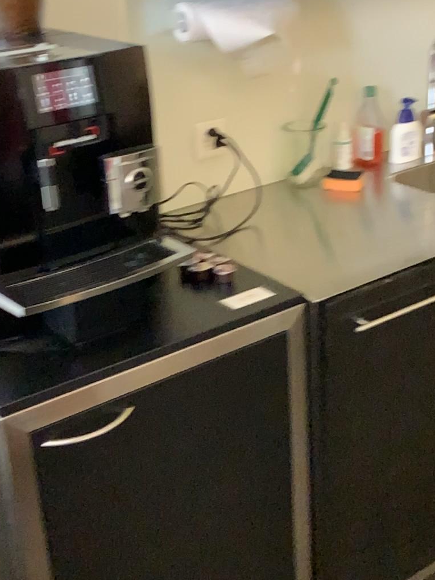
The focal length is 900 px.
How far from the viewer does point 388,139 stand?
239 centimetres

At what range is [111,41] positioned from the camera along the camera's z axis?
1.82 metres

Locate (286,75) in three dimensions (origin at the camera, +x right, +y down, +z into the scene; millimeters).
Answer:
(168, -527, 2197)

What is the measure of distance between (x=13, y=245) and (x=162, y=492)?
498mm

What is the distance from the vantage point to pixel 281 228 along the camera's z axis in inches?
78.4

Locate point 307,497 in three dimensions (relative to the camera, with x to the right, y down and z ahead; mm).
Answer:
(178, 409, 1790)

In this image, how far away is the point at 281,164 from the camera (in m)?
2.28

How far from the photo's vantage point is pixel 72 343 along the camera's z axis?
1490 millimetres

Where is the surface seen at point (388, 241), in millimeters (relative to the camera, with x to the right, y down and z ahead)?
(350, -100, 1834)

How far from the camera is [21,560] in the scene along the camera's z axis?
1472mm

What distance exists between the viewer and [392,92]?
242 cm

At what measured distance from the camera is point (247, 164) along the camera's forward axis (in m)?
2.22

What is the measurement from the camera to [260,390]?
1635mm
